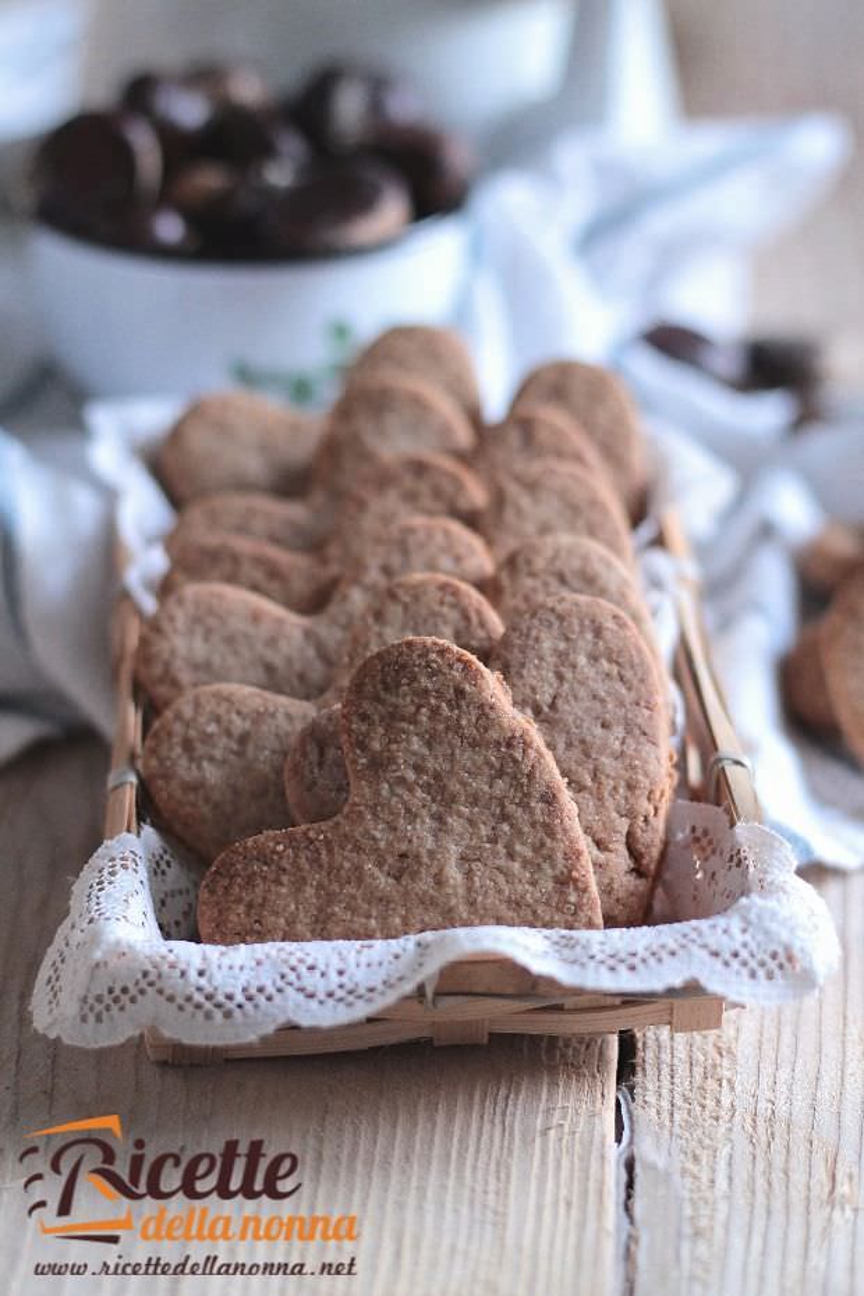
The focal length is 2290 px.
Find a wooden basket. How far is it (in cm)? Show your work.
Position in the image: (484, 981)
Edge pixels: (149, 1031), (757, 820)
Size in the image = √((757 - 149)² + (1031 - 820)²) = 644 px
Actual size ≈ 11.7 cm
Distance = focal length · actual size / size in the image = 2290 · 11.7 / 644 = 41.6 cm
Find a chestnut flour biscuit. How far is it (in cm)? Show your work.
Position in the image: (415, 820)
Edge pixels: (198, 926), (549, 756)
Size in the image = √((549 - 198)² + (926 - 756)²) = 390 px
Actual size ≈ 7.0 cm
Distance = focal length · actual size / size in the image = 2290 · 7.0 / 390 = 41.1 cm
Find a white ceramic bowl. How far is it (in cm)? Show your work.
Position in the image: (234, 312)
Edge pixels: (46, 329), (460, 291)
Size in the image = √((460 - 46)² + (329 - 291)²) = 416 px
Actual size ≈ 11.8 cm
Distance = focal length · actual size / size in the image = 2290 · 11.8 / 416 = 65.0 cm
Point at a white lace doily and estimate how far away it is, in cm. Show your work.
Position in the image: (350, 981)
Edge pixels: (99, 853), (835, 942)
Size in the image = √((835 - 99)² + (942 - 853)²) = 741 px
Actual size ≈ 12.8 cm
Distance = focal length · actual size / size in the image = 2290 · 12.8 / 741 = 39.6 cm
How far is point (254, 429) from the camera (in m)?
0.567
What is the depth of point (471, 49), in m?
0.804
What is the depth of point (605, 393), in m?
0.560
